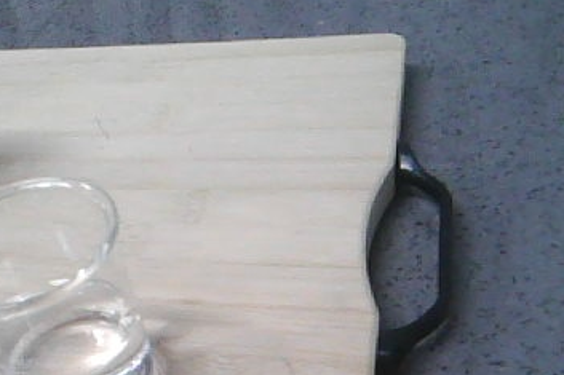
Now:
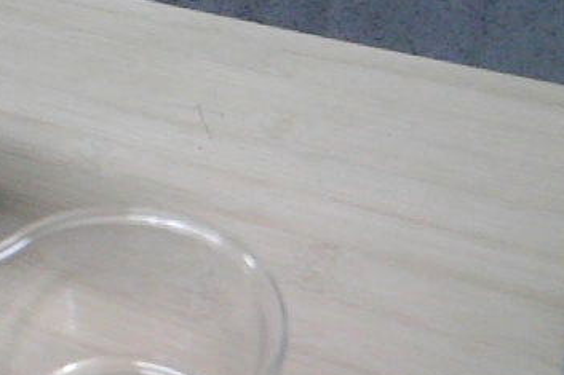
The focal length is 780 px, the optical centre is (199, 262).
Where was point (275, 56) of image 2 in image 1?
[150, 67]
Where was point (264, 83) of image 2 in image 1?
[143, 89]
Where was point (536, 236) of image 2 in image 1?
[345, 147]
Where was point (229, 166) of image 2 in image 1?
[124, 155]
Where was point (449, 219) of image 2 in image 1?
[284, 151]
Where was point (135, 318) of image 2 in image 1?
[47, 248]
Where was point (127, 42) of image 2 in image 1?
[36, 84]
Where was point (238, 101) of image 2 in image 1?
[126, 107]
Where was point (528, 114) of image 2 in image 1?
[340, 62]
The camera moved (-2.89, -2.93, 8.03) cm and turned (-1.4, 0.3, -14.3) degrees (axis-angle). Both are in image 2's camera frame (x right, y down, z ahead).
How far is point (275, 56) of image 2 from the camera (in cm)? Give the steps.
Match in image 1: (150, 67)
Lens distortion: small
With the camera's turn undone = (150, 67) rotated by (1.4, -0.3, 14.3) degrees = (198, 40)
Disparity in x = 198 - 275 = -77 px
Pixels from centre = 198 - 199 = -1 px
Depth = (focal length * move right - pixels from centre * move ahead) / disparity = (780 * (-2.89) - (-1) * 8.03) / (-77) = (-2254.2 - (-8.03)) / (-77) = -2246.17 / (-77) = 29.2 cm
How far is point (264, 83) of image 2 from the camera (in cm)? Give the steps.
Match in image 1: (143, 89)
Lens distortion: small
With the camera's turn undone = (143, 89) rotated by (1.4, -0.3, 14.3) degrees = (186, 60)
Disparity in x = 186 - 264 = -78 px
Pixels from centre = 186 - 199 = -13 px
Depth = (focal length * move right - pixels from centre * move ahead) / disparity = (780 * (-2.89) - (-13) * 8.03) / (-78) = (-2254.2 - (-104.39)) / (-78) = -2149.81 / (-78) = 27.6 cm
